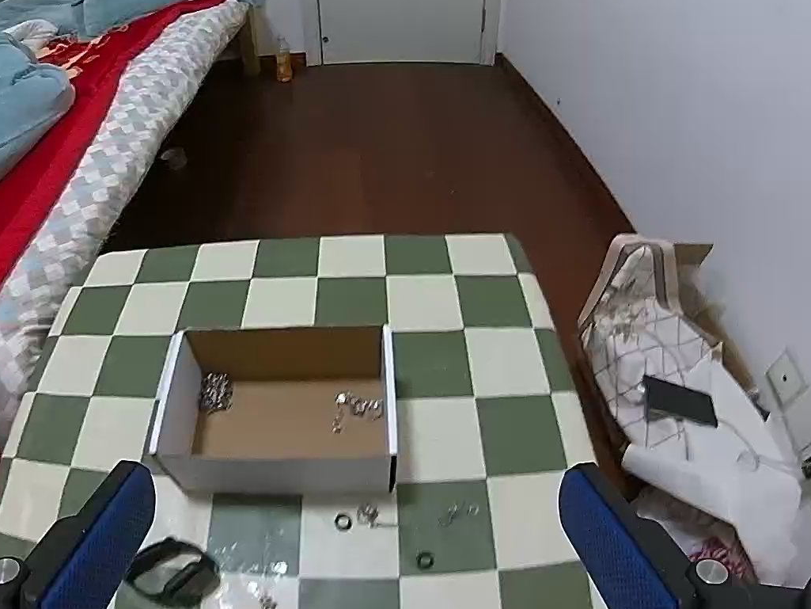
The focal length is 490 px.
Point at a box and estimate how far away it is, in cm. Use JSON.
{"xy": [273, 443], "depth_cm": 39.9}
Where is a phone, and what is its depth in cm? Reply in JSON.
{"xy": [665, 401], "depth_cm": 65.9}
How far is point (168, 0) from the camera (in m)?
1.41
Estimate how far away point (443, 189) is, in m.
1.38
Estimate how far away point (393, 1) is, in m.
1.85
